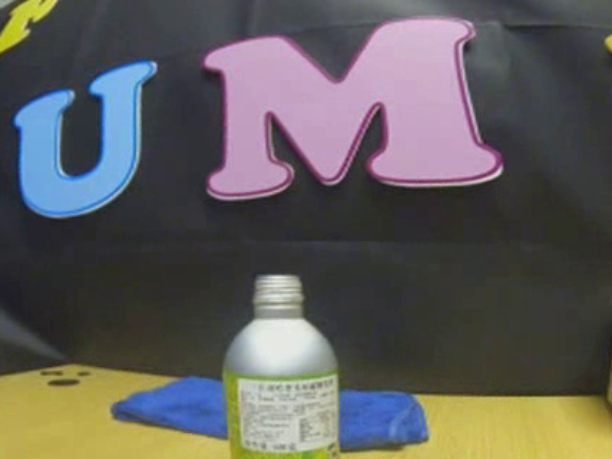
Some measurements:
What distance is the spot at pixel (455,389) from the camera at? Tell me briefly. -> In camera coordinates, the spot at pixel (455,389) has a depth of 508 millimetres.
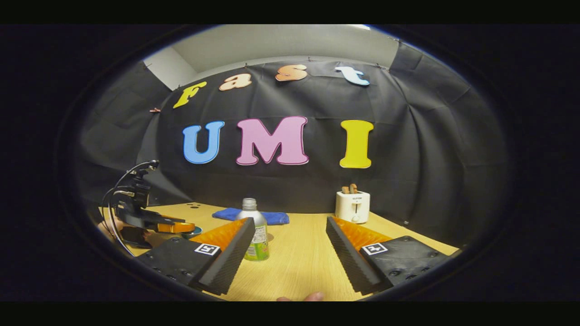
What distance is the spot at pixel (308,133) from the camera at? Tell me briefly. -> In camera coordinates, the spot at pixel (308,133) has a depth of 636 millimetres.
